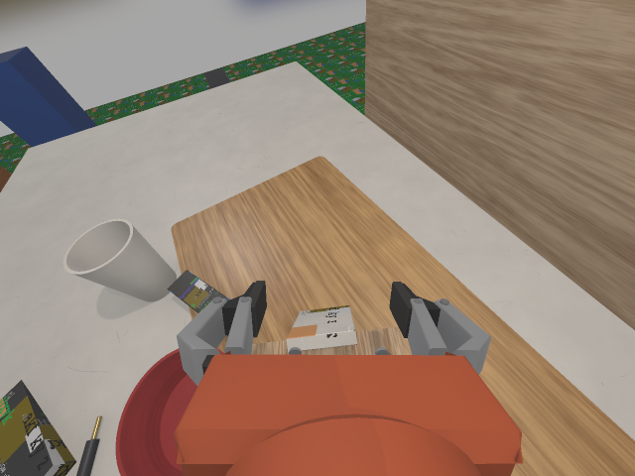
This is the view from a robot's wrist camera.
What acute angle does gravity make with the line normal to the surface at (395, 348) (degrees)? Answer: Approx. 0 deg.
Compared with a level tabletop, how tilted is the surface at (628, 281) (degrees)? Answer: Approx. 90 deg.
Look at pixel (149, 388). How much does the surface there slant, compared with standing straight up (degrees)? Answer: Approx. 8 deg.
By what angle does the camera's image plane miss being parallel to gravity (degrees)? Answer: Approx. 52 deg.
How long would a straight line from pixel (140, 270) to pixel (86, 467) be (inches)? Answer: Approx. 6.8 inches.
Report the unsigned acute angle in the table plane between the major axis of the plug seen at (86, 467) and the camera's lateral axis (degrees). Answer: Approx. 78 deg.
